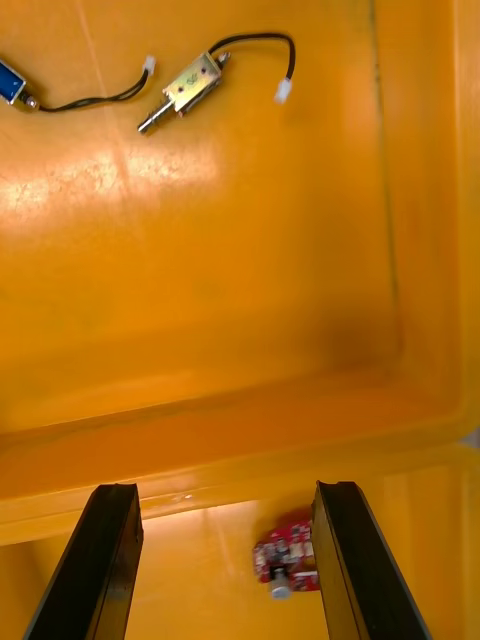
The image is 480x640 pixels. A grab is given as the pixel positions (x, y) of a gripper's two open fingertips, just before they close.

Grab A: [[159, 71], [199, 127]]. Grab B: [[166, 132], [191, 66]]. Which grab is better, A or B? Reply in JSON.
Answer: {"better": "A", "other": "finger_hits_object"}

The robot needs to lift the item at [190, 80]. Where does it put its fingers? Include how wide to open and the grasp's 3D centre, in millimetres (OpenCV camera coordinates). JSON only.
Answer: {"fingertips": [[158, 70], [198, 129]], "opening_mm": 36, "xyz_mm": [-28, -115, 215]}

